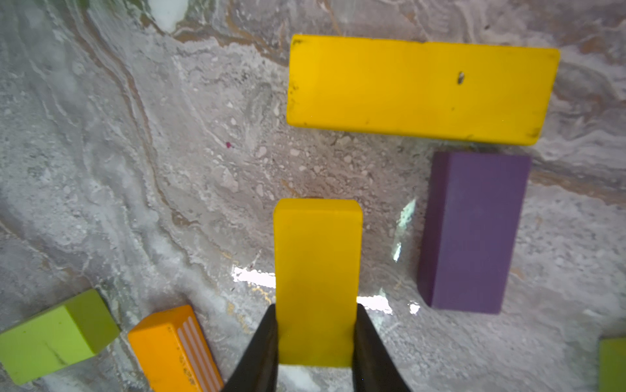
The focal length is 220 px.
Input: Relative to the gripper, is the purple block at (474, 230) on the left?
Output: no
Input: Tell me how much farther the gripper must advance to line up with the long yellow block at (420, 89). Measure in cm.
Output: The long yellow block at (420, 89): 2 centimetres.
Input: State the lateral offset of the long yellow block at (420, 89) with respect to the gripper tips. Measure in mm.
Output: Maybe 37 millimetres to the right.
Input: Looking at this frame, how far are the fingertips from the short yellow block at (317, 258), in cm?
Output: roughly 4 centimetres
